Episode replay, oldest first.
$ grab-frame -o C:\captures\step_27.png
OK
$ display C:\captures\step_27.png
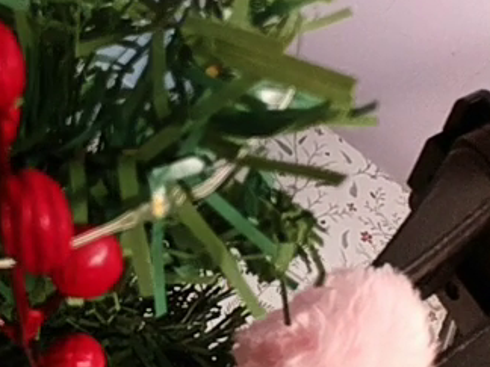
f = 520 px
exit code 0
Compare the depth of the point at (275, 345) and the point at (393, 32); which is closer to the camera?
The point at (275, 345).
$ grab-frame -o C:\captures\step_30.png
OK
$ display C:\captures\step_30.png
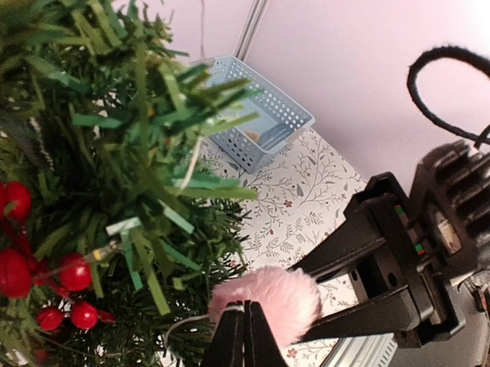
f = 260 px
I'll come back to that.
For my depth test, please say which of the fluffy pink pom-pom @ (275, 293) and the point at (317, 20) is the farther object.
The point at (317, 20).
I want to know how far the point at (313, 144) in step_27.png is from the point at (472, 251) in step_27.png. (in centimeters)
54.9 centimetres.
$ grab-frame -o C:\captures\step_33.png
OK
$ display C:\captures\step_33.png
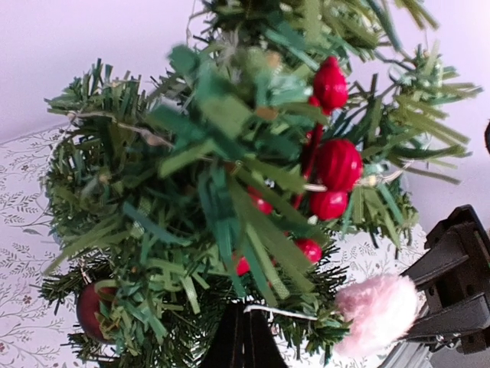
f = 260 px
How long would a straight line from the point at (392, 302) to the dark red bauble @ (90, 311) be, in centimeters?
17.6 centimetres.
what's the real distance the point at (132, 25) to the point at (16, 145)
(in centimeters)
33.9 centimetres.
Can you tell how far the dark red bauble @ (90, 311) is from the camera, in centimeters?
13.0 centimetres.
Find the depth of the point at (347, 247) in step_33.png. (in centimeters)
48.6 centimetres.
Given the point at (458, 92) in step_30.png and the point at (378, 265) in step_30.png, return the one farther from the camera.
The point at (458, 92) in step_30.png.
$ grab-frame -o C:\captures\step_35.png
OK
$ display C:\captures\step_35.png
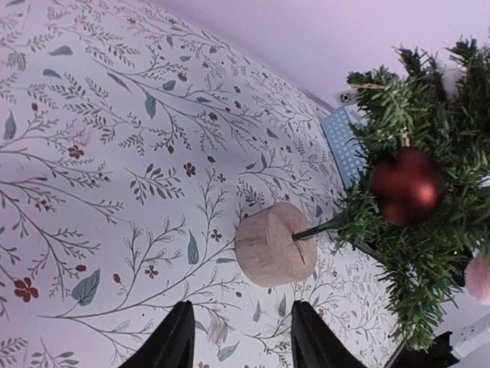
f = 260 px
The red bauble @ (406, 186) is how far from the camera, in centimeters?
12.5 centimetres.
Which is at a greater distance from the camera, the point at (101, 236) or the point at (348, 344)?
The point at (348, 344).
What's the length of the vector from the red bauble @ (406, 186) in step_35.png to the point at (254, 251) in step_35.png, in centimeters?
17.9 centimetres.
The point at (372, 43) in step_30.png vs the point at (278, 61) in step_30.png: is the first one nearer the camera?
Yes.
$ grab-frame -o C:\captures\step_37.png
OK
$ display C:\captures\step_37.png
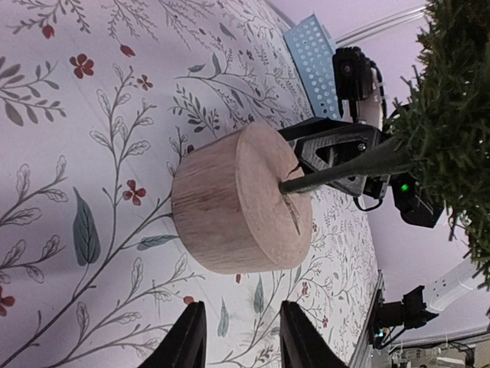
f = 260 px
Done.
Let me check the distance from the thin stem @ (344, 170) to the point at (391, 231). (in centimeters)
71.5 centimetres.
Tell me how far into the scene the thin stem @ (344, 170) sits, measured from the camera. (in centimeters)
13.2 centimetres.
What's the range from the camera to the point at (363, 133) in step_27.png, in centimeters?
78.4 centimetres.
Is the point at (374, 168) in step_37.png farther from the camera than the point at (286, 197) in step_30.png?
No.
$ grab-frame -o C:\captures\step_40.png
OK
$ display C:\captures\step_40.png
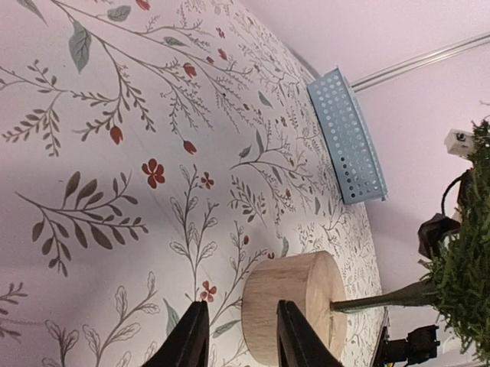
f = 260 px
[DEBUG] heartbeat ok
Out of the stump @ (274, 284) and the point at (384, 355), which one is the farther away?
The point at (384, 355).
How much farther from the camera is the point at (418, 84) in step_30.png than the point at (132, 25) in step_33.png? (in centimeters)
9.1 centimetres.
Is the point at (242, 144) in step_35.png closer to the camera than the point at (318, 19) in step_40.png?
Yes.
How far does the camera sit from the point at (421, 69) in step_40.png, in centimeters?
67.3 centimetres.
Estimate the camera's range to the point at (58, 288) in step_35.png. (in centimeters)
15.1 centimetres.
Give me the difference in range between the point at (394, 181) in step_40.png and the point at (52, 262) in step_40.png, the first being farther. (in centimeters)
64.1 centimetres.
